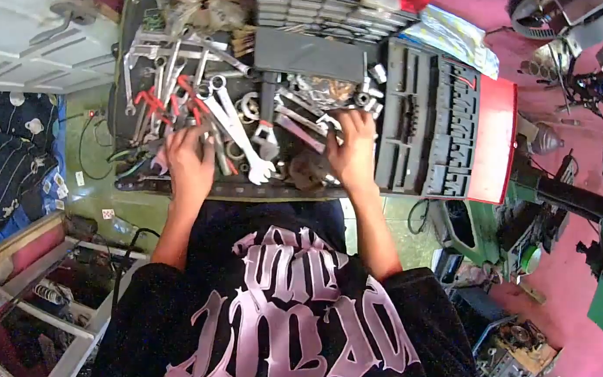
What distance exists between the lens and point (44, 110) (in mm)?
906

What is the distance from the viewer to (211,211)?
0.525 metres

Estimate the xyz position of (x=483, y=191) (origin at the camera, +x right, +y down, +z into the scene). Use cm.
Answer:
(56.4, 1.8, 68.6)

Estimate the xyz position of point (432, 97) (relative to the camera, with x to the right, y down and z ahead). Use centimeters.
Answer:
(35.0, -22.6, 61.3)

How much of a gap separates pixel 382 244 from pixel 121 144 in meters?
0.589

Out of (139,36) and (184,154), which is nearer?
(184,154)

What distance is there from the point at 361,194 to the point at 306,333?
23.7 centimetres

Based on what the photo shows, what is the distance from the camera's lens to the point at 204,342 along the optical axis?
0.694 feet

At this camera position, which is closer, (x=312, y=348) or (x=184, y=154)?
(x=312, y=348)

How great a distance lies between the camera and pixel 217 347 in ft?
0.678

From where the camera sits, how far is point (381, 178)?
2.082 ft

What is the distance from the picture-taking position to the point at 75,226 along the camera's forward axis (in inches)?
45.47

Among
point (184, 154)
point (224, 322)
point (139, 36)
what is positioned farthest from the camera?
point (139, 36)

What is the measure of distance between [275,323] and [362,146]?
0.283 meters

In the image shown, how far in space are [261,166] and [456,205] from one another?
1.241m

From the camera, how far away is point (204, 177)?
42.5 cm

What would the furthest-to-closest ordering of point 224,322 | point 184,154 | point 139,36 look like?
point 139,36 > point 184,154 > point 224,322

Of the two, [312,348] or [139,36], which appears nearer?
[312,348]

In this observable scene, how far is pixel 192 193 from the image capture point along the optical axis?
40.8cm

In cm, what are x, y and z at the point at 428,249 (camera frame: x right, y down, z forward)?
(83.8, 40.1, 159.2)

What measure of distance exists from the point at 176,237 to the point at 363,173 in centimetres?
31.8

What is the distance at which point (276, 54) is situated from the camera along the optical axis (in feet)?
1.582

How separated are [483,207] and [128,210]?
6.088 ft
